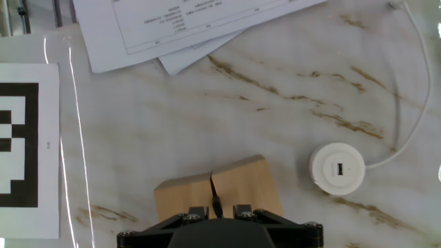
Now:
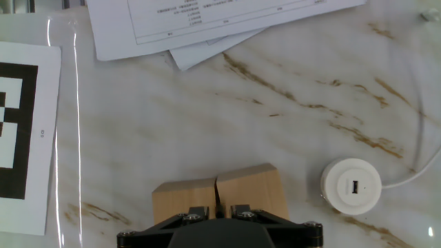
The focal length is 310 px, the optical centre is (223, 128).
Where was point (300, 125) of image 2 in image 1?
[286, 116]
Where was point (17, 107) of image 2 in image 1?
[23, 123]
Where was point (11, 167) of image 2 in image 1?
[22, 178]
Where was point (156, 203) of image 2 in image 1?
[157, 199]
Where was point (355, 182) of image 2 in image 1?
[339, 164]
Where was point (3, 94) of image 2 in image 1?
[9, 111]
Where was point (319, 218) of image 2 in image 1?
[310, 200]
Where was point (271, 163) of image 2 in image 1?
[261, 154]
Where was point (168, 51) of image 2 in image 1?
[157, 58]
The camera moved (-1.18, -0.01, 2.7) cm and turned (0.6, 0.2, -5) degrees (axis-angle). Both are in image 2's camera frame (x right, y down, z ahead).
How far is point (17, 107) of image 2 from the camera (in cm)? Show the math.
In image 1: (23, 123)
Lens distortion: small
Without the rotation = (23, 123) rotated by (-0.6, -0.2, 5) degrees = (23, 109)
Disparity in x = 23 - 17 = 6 px, too small to triangulate
Estimated depth ~ 35.0 cm
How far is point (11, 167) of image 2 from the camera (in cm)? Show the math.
In image 1: (22, 178)
Lens distortion: small
Without the rotation = (22, 178) rotated by (-0.6, -0.2, 5) degrees = (16, 164)
Disparity in x = 16 - 11 = 5 px, too small to triangulate
Estimated depth ~ 34.8 cm
